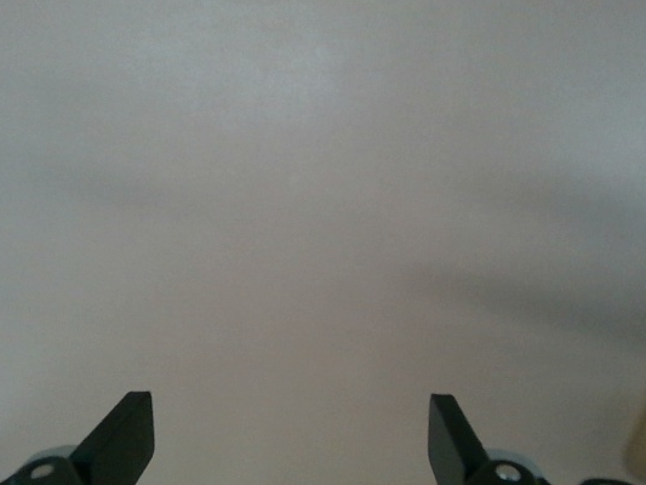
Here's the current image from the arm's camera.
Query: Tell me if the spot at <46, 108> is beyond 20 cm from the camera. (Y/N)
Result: Y
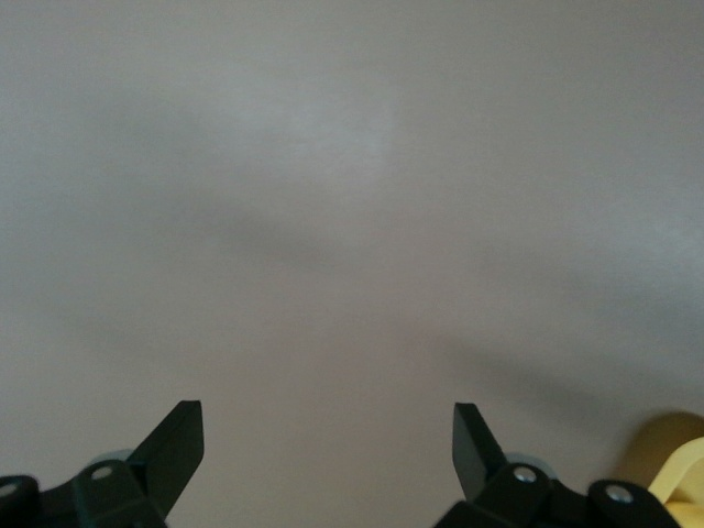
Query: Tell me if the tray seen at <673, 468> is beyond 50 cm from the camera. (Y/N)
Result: N
